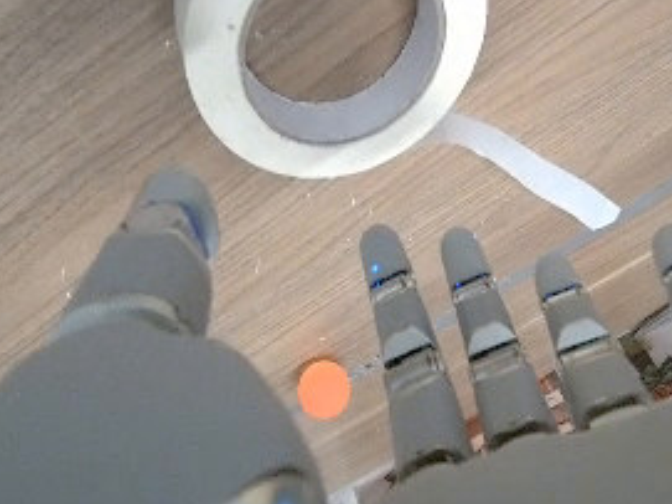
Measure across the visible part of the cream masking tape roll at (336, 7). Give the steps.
True size ~ 11.3 cm
Endpoints: (177, 7), (484, 7)
Size in the image = 484 - 177 = 307 px
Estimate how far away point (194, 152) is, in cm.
25.0
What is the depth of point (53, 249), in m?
0.26
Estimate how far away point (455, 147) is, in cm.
30.9
